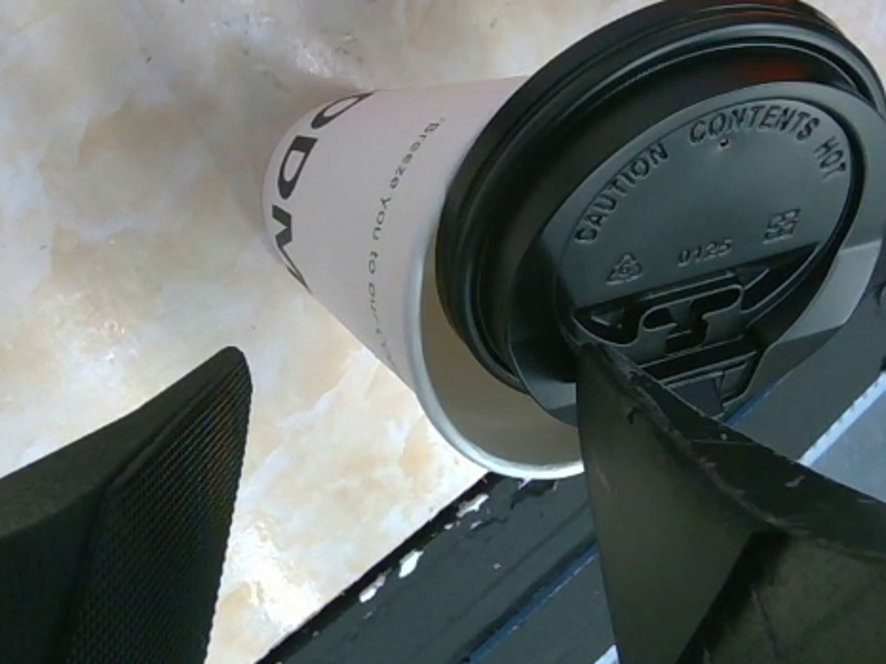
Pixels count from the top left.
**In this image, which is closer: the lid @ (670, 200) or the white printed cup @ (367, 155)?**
lid

